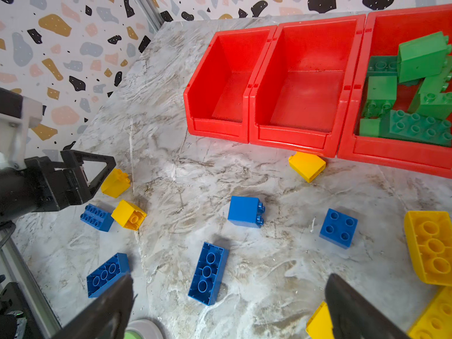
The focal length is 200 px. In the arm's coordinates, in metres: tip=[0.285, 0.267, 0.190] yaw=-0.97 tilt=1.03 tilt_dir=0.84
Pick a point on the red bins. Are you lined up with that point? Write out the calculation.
Red bins: pixel (295, 142)
Going straight down, the gripper lands at: (279, 288)
Offset right in the picture ≈ 0.050 m
Offset up in the picture ≈ 0.162 m
Picture right, in the arm's axes = (cos(yaw), sin(yaw)) = (cos(-0.97), sin(-0.97)) = (0.565, -0.825)
Picture up, in the arm's axes = (-sin(yaw), cos(yaw)) = (0.825, 0.565)
Move = offset right × picture right + offset up × picture up = 0.050 × (0.565, -0.825) + 0.162 × (0.825, 0.565) = (0.162, 0.050) m
New position = tip + move = (0.285, 0.267) + (0.162, 0.050) = (0.447, 0.317) m
Distance to move = √(0.162² + 0.050²) = 0.170 m
Lined up (within 0.02 m)? 0.170 ≥ 0.02, so no
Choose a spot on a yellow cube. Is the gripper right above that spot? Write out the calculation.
Yellow cube: pixel (129, 215)
Going straight down, the gripper lands at: (279, 288)
Offset right in the picture ≈ -0.224 m
Offset up in the picture ≈ 0.101 m
Picture right, in the arm's axes = (cos(yaw), sin(yaw)) = (cos(-0.97), sin(-0.97)) = (0.565, -0.825)
Picture up, in the arm's axes = (-sin(yaw), cos(yaw)) = (0.825, 0.565)
Move = offset right × picture right + offset up × picture up = -0.224 × (0.565, -0.825) + 0.101 × (0.825, 0.565) = (-0.043, 0.242) m
New position = tip + move = (0.285, 0.267) + (-0.043, 0.242) = (0.242, 0.509) m
Distance to move = √((-0.043)² + 0.242²) = 0.246 m
Lined up (within 0.02 m)? 0.246 ≥ 0.02, so no
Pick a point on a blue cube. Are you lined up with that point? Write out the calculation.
Blue cube: pixel (246, 210)
Going straight down, the gripper lands at: (279, 288)
Offset right in the picture ≈ -0.027 m
Offset up in the picture ≈ 0.083 m
Picture right, in the arm's axes = (cos(yaw), sin(yaw)) = (cos(-0.97), sin(-0.97)) = (0.565, -0.825)
Picture up, in the arm's axes = (-sin(yaw), cos(yaw)) = (0.825, 0.565)
Move = offset right × picture right + offset up × picture up = -0.027 × (0.565, -0.825) + 0.083 × (0.825, 0.565) = (0.053, 0.069) m
New position = tip + move = (0.285, 0.267) + (0.053, 0.069) = (0.338, 0.336) m
Distance to move = √(0.053² + 0.069²) = 0.087 m
Lined up (within 0.02 m)? 0.087 ≥ 0.02, so no
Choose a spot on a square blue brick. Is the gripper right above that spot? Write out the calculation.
Square blue brick: pixel (339, 226)
Going straight down, the gripper lands at: (279, 288)
Offset right in the picture ≈ 0.079 m
Offset up in the picture ≈ 0.056 m
Picture right, in the arm's axes = (cos(yaw), sin(yaw)) = (cos(-0.97), sin(-0.97)) = (0.565, -0.825)
Picture up, in the arm's axes = (-sin(yaw), cos(yaw)) = (0.825, 0.565)
Move = offset right × picture right + offset up × picture up = 0.079 × (0.565, -0.825) + 0.056 × (0.825, 0.565) = (0.091, -0.034) m
New position = tip + move = (0.285, 0.267) + (0.091, -0.034) = (0.376, 0.233) m
Distance to move = √(0.091² + (-0.034)²) = 0.097 m
Lined up (within 0.02 m)? 0.097 ≥ 0.02, so no
